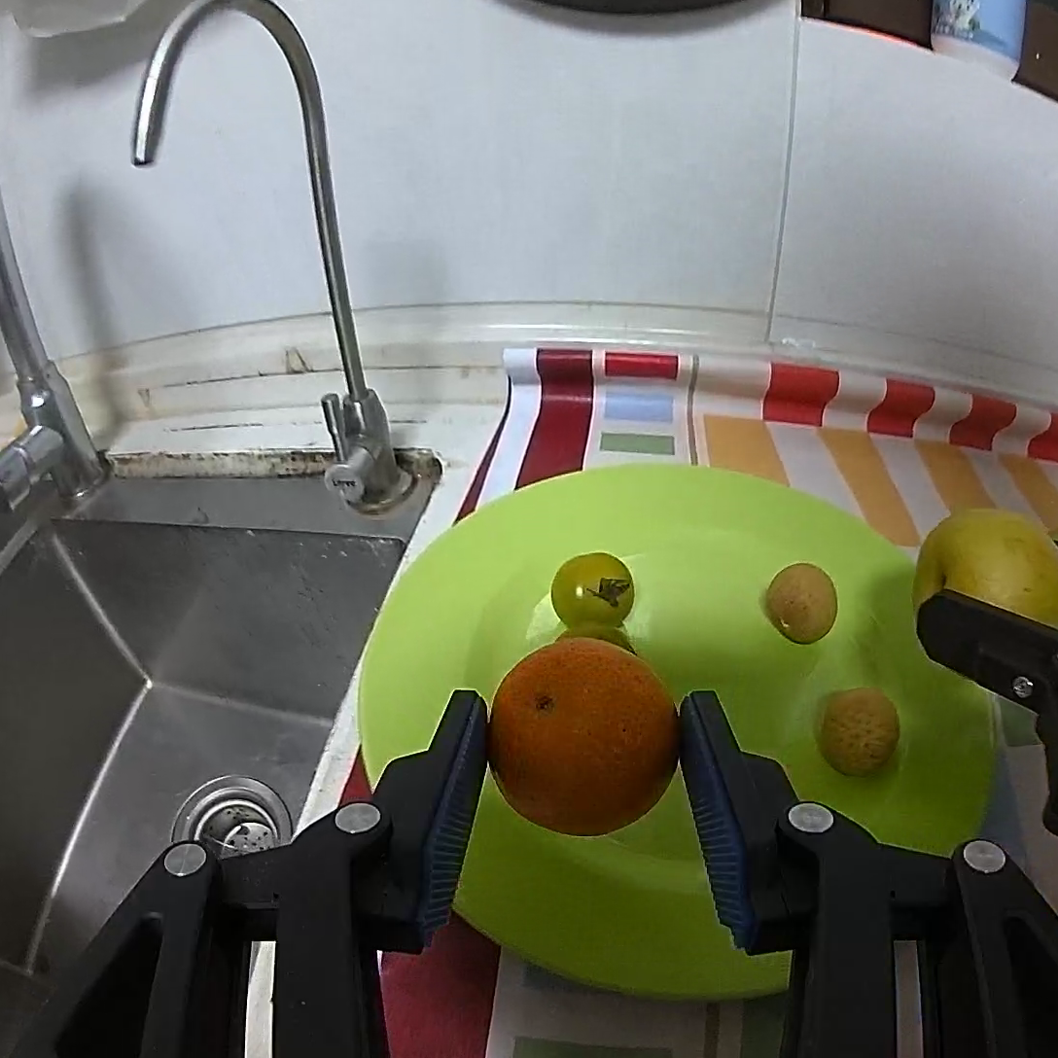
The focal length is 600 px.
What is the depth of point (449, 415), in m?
0.36
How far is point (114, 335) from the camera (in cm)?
35.6
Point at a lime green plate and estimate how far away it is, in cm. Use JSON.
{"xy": [687, 516], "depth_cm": 26.0}
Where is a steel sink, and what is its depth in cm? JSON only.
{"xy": [104, 633], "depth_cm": 38.6}
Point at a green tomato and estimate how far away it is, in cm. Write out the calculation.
Location: (592, 589)
Endpoints: (550, 591), (633, 589)
Span in the image = sqrt((633 - 550)^2 + (591 - 589)^2) = 83 px
Physical span: about 2.9 cm
Depth = focal length * physical span / span in the image = 600 * 2.9 / 83 = 21.0 cm
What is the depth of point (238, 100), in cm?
24.2
